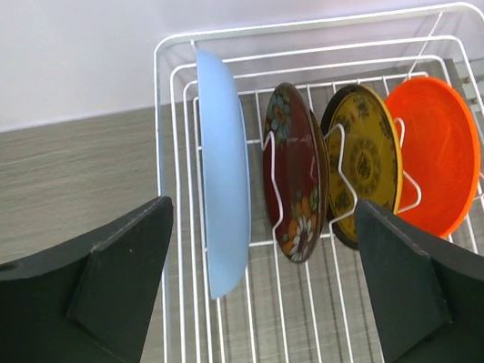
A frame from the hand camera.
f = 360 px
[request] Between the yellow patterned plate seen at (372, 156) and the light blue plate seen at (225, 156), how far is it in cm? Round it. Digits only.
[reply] 15
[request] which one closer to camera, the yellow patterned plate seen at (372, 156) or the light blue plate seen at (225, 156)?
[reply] light blue plate
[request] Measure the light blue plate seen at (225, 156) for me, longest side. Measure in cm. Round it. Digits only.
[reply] 16
